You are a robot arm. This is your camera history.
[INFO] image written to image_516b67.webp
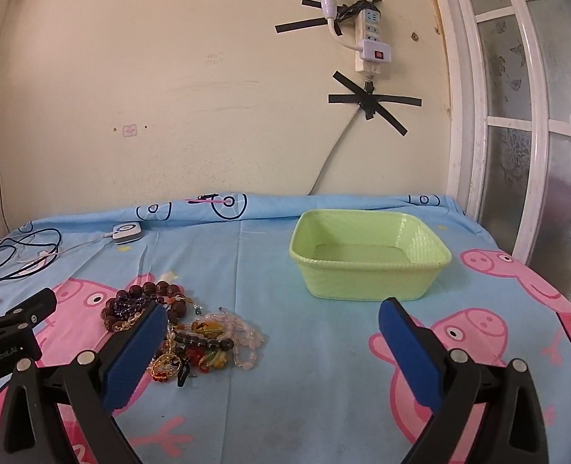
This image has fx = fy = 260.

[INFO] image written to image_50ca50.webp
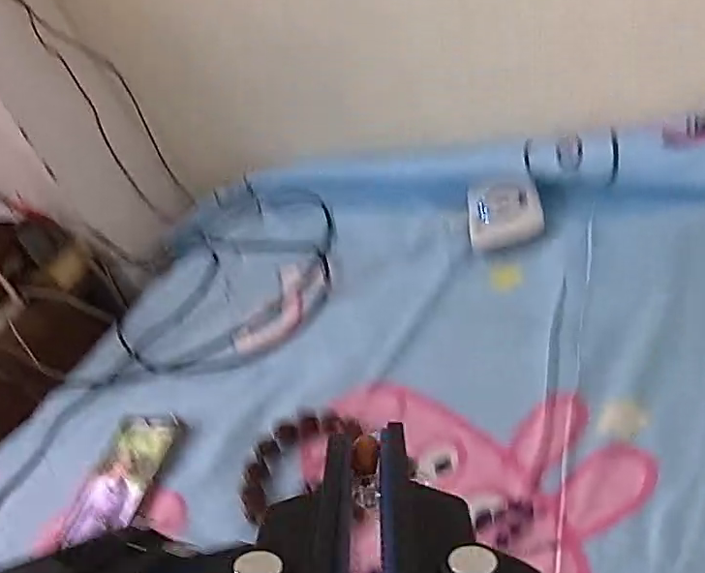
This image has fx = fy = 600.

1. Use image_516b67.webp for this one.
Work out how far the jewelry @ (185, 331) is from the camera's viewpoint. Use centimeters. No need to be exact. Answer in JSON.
{"value_cm": 20}
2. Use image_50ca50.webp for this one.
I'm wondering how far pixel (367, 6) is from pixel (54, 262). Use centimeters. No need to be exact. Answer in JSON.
{"value_cm": 58}
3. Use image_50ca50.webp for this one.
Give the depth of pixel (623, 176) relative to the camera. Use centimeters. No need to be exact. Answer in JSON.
{"value_cm": 40}
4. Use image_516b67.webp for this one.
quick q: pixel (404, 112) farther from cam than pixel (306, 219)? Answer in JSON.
{"value": true}
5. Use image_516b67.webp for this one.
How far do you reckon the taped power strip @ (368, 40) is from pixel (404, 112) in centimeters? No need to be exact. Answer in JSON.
{"value_cm": 19}
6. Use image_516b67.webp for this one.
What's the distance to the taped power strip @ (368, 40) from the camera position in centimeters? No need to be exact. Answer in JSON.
{"value_cm": 37}
